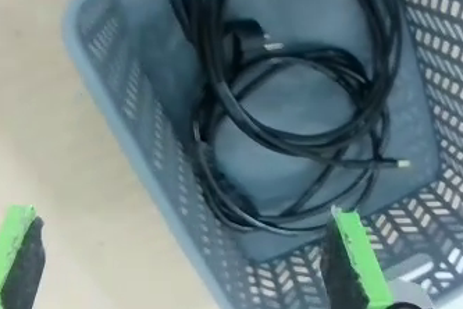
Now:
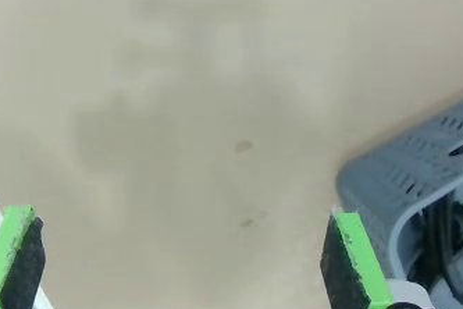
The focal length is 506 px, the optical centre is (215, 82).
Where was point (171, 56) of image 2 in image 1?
out of view
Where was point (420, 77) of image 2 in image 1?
out of view
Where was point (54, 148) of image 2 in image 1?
out of view
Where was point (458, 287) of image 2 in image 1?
[238, 115]
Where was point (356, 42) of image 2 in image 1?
out of view
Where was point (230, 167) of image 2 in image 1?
out of view
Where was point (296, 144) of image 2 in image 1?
out of view
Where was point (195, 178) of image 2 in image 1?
out of view
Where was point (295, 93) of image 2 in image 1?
out of view
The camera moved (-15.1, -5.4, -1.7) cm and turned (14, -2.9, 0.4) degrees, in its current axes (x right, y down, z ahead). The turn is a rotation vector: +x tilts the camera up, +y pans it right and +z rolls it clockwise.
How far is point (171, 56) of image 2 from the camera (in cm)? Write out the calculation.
Match in image 1: out of view, so can't triangulate
Depth by eye: about 35.4 cm
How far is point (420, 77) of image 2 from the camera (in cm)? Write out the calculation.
Match in image 1: out of view, so can't triangulate
Depth by eye: about 37.1 cm
